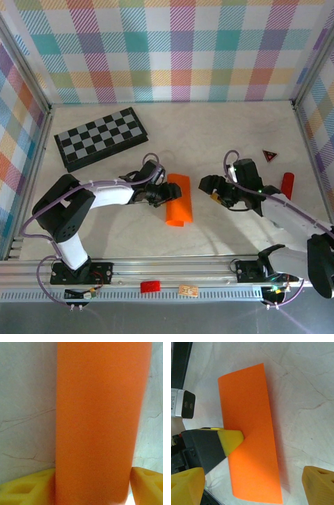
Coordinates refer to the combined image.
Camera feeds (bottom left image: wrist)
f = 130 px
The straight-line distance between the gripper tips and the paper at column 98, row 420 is 45 millimeters.
